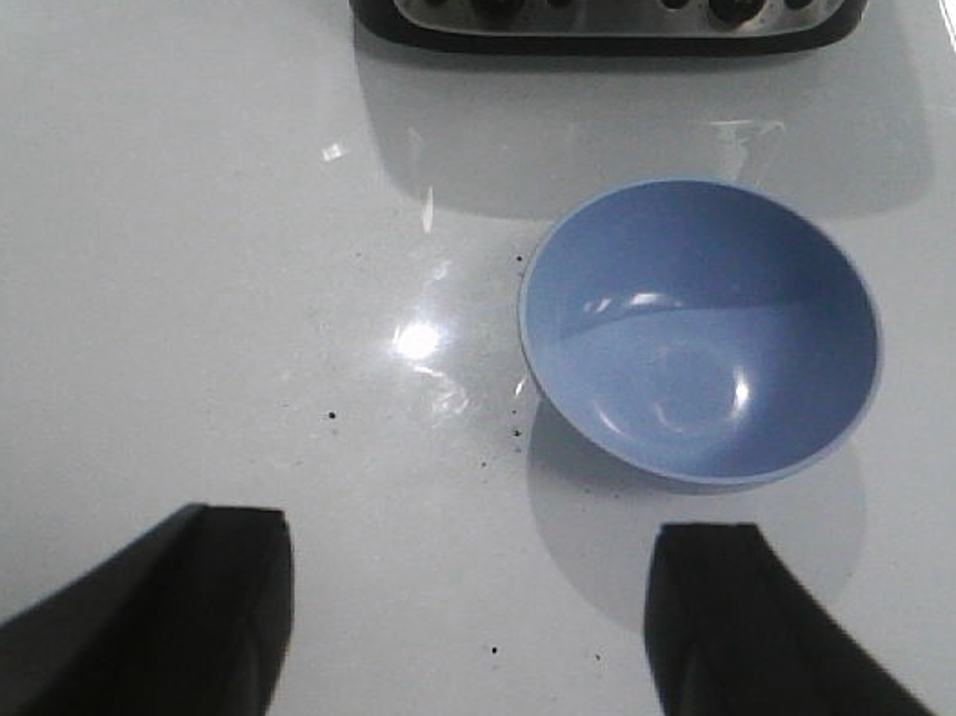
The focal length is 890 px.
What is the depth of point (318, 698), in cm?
32.1
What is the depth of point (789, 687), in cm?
8.4
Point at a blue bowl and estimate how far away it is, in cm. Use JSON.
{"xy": [698, 328], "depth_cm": 39.4}
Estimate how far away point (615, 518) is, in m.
0.356
